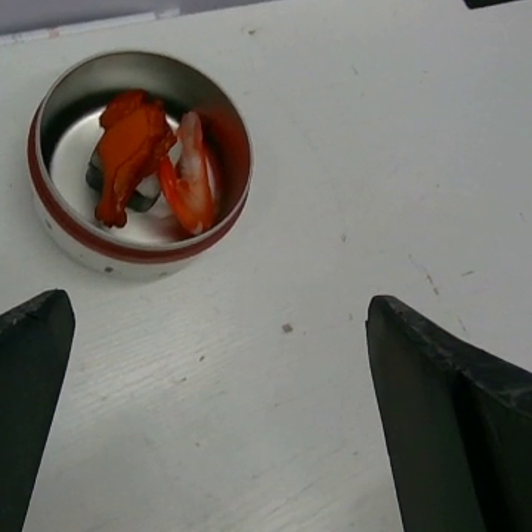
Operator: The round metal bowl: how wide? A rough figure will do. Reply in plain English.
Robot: It measures about 112 millimeters.
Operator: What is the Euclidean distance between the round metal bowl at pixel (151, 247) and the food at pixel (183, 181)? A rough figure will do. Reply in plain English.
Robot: The distance is about 55 millimeters.
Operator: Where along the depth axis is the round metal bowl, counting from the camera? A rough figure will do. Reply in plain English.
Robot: Looks like 279 millimeters.
